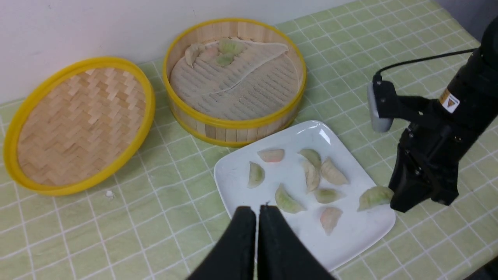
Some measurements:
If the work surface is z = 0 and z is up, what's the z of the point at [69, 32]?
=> 11.1cm.
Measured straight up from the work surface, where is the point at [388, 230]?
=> 2.0cm.
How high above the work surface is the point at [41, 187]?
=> 3.3cm.
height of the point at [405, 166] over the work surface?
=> 16.3cm.
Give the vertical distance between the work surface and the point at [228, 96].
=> 2.6cm.
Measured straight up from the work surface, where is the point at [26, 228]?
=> 0.0cm.
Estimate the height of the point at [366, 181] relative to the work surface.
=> 1.5cm.
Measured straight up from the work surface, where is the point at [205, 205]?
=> 0.0cm.
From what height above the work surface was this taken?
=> 53.2cm.
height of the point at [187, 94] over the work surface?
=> 3.5cm.
